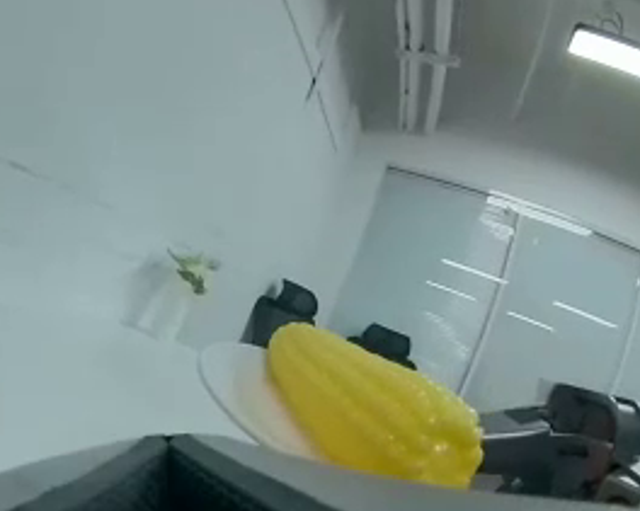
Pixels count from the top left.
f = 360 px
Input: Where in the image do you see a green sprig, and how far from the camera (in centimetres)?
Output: (183, 286), 112 cm
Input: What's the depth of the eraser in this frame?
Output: I can't answer that: there isn't an eraser in the photo.
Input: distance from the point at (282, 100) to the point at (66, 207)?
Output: Close to 119 cm.
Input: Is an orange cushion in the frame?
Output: No
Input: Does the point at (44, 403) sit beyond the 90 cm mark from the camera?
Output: No
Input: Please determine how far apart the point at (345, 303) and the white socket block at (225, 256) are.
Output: I don't see any white socket block in this image.
